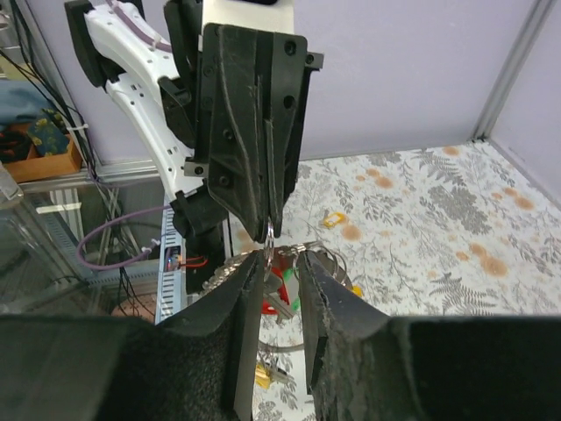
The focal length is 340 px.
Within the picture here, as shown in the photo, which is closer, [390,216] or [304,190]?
[390,216]

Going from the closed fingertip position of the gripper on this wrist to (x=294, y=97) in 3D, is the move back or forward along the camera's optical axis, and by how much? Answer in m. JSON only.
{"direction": "forward", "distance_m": 0.050}

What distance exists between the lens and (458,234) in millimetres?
680

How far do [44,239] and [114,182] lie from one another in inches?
7.48

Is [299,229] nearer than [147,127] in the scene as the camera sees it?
No

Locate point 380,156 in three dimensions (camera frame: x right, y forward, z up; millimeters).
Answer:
(243, 856, 144)

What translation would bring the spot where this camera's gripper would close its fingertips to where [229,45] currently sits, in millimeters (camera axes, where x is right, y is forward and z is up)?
(-30, 41, 113)

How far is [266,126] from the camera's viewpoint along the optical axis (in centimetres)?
18.9

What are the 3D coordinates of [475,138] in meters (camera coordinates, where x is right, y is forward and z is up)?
(0.548, 0.971, 0.218)

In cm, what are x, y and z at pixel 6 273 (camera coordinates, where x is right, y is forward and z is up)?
(-50.1, 61.3, -10.6)

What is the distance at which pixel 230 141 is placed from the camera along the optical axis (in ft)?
0.70

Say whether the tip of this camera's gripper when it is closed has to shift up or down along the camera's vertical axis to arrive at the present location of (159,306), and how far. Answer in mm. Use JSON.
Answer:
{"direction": "down", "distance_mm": 132}

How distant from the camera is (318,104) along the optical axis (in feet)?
2.70

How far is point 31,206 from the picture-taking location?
73.2cm

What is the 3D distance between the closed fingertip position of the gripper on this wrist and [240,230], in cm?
53.7

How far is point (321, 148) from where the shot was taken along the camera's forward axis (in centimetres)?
91.6

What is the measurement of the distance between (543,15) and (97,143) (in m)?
1.03

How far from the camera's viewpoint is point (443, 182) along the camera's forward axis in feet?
2.59

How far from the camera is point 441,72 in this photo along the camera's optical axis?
0.82 metres

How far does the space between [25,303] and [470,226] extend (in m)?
0.85

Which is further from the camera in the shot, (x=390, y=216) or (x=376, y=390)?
(x=390, y=216)

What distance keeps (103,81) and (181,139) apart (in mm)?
228

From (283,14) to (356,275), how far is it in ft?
1.57

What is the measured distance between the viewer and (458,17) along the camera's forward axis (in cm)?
73.2

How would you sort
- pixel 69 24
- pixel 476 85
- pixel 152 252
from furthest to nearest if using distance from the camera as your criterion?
1. pixel 476 85
2. pixel 152 252
3. pixel 69 24

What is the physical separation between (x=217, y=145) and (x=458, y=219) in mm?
641

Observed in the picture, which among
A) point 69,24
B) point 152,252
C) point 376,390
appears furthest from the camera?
point 152,252
